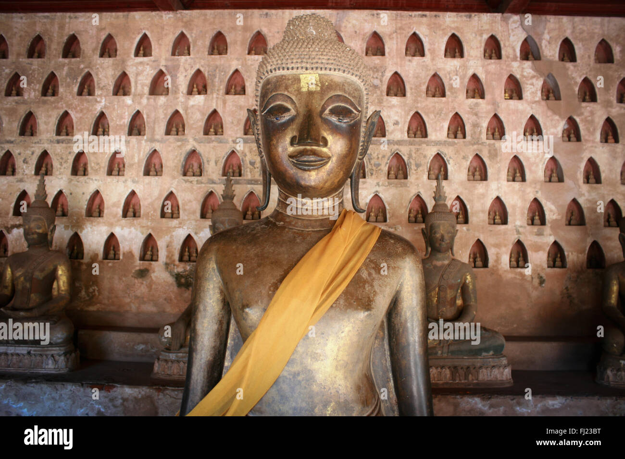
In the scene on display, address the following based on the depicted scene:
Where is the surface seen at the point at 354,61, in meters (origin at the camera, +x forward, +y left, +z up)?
(2.21, -0.20, 0.81)

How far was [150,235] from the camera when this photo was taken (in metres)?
6.74

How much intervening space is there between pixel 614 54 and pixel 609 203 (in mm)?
2229

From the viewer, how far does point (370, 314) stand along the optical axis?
6.32ft

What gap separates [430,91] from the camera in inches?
271

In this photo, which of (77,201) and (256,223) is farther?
(77,201)

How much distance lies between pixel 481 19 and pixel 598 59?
1.87 m

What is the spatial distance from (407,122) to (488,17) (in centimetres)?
196

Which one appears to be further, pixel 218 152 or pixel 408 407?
pixel 218 152

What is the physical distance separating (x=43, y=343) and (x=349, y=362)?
4.64m

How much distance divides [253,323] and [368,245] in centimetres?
61

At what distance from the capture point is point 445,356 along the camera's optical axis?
495 cm

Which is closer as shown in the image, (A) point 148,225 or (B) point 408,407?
(B) point 408,407

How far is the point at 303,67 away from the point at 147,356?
497 centimetres

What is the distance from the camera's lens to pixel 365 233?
2.11 metres

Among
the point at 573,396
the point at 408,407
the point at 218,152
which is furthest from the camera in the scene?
the point at 218,152

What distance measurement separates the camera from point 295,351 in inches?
74.3

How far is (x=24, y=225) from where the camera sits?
18.9 feet

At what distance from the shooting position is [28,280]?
5621 millimetres

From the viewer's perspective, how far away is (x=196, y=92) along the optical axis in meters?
6.88

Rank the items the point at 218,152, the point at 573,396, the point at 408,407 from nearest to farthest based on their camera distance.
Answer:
1. the point at 408,407
2. the point at 573,396
3. the point at 218,152

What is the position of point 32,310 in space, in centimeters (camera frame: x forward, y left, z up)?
(538, 328, -95)

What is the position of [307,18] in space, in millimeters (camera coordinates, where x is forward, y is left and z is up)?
(2299, 23, 1064)
